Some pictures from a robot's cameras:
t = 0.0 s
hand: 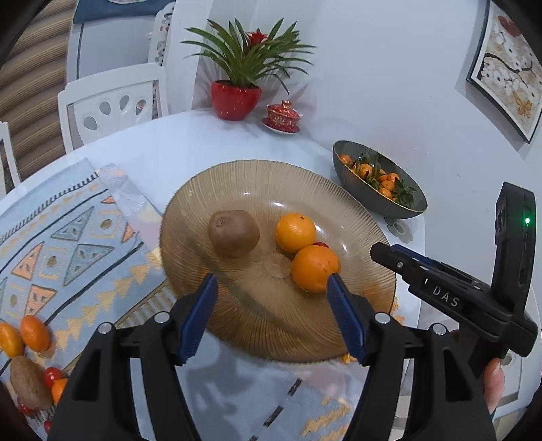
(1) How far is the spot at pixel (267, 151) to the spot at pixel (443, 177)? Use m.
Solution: 0.509 m.
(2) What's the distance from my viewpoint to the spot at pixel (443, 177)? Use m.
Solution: 0.437 m.
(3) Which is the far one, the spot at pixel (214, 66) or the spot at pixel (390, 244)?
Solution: The spot at pixel (214, 66).
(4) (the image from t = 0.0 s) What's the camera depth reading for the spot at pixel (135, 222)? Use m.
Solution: 0.236 m.
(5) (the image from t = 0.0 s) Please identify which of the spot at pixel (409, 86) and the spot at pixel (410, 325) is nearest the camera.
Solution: The spot at pixel (410, 325).
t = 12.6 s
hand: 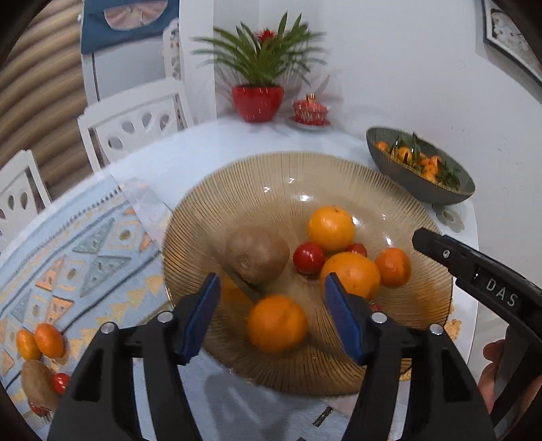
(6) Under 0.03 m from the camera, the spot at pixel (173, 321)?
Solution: No.
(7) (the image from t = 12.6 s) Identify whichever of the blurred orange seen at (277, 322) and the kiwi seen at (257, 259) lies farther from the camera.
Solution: The kiwi.
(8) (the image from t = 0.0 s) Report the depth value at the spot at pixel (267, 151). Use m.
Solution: 0.494 m.
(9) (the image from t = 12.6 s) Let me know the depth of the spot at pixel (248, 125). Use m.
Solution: 0.564 m.
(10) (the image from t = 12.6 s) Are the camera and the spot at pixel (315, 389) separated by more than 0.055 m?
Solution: Yes.
